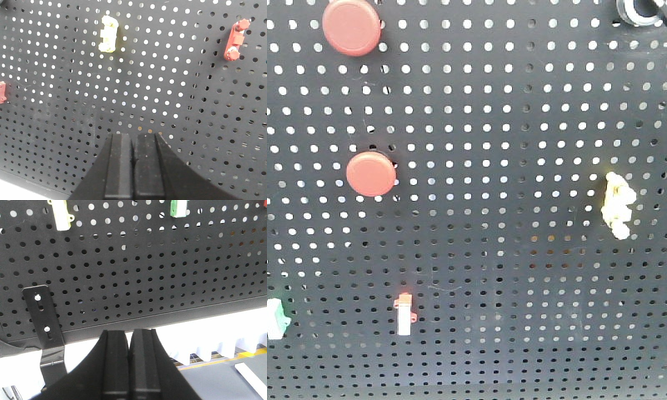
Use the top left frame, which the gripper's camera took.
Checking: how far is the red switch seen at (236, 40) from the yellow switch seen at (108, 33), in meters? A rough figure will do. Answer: About 0.16 meters, straight-line.
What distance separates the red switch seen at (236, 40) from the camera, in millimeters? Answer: Roughly 253 millimeters.
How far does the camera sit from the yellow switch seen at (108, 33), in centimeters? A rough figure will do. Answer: Its depth is about 28 centimeters.
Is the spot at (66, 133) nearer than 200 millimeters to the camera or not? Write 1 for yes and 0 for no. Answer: 0
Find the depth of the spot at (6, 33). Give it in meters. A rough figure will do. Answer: Close to 0.36 meters.
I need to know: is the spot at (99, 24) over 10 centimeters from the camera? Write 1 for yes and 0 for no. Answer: 1
